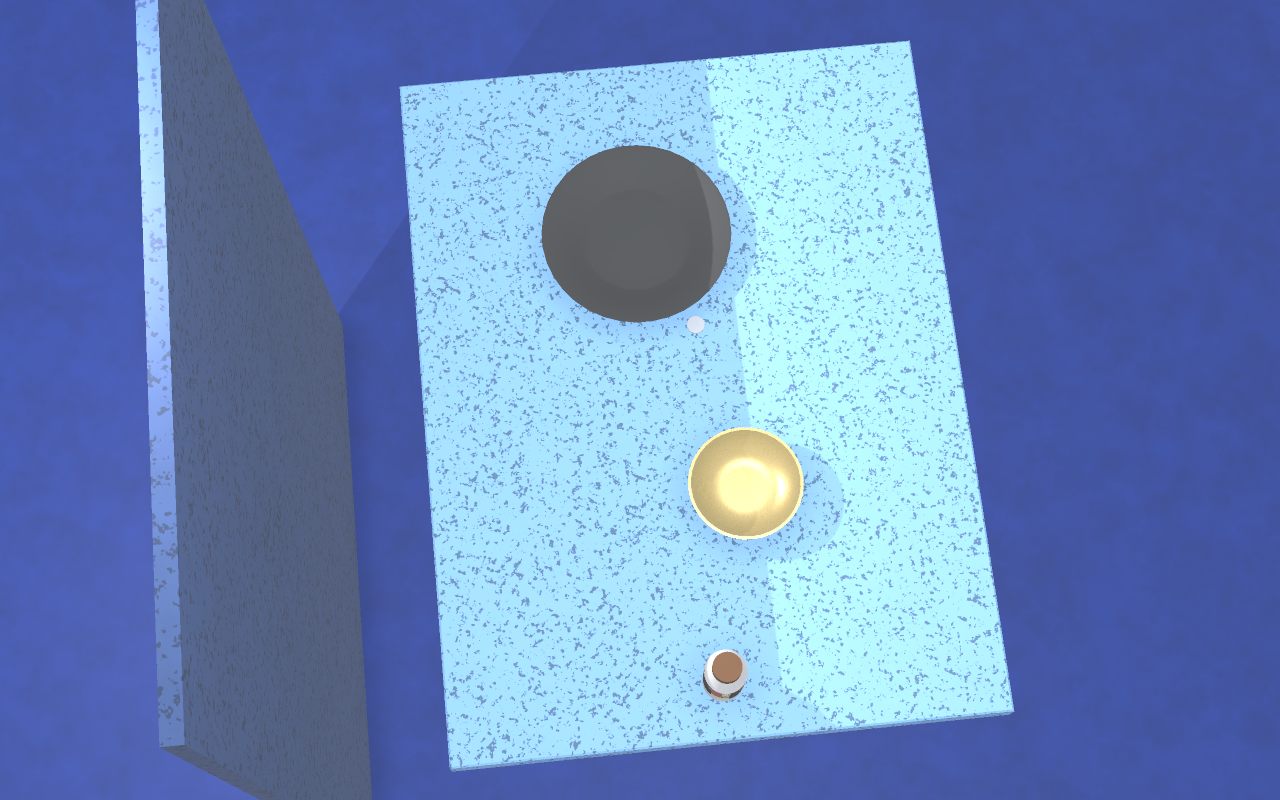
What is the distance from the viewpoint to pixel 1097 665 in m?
2.857

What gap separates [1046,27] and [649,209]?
48.23 inches

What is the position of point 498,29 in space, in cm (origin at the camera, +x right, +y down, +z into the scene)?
(-22.5, -59.0, 314.2)

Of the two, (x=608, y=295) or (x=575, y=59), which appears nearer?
(x=608, y=295)

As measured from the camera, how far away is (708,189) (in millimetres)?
2166

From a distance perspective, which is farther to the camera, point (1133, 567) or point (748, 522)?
point (1133, 567)

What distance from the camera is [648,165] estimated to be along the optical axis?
218.0 centimetres

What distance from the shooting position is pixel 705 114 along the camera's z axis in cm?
221.5

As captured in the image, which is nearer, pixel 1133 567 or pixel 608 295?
pixel 608 295

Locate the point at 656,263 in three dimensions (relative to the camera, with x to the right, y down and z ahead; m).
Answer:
(0.018, -0.149, 2.159)

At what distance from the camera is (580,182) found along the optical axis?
2172 mm

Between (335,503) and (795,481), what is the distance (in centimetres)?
85.6

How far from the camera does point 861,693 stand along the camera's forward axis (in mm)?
2030

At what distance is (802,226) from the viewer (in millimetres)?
2177

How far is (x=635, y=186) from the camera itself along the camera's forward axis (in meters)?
2.184

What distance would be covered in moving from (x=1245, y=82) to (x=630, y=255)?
4.621ft

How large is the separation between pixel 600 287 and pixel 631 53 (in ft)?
3.526
